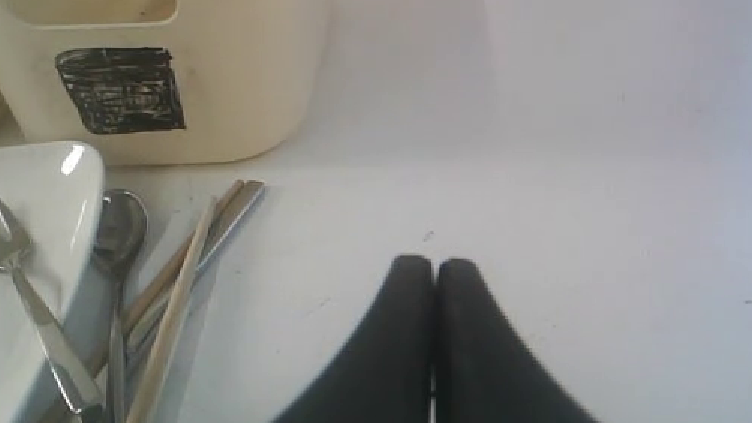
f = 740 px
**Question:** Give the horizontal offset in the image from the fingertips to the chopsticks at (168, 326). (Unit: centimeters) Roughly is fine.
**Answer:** Left by 10 cm.

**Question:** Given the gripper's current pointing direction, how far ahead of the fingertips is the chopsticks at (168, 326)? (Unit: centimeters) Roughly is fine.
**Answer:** 15 cm.

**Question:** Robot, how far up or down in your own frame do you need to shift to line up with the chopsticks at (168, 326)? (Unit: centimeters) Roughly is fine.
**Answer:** Down by 11 cm.

